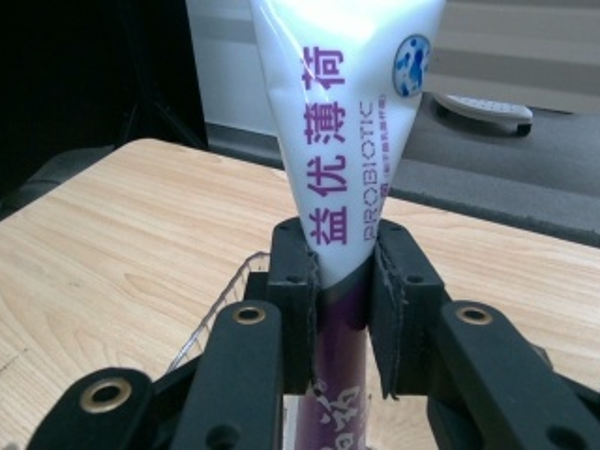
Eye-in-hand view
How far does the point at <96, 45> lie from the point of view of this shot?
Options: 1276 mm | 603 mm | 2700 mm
1276 mm
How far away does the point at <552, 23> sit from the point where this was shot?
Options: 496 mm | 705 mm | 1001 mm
1001 mm
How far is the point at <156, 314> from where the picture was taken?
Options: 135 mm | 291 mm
291 mm
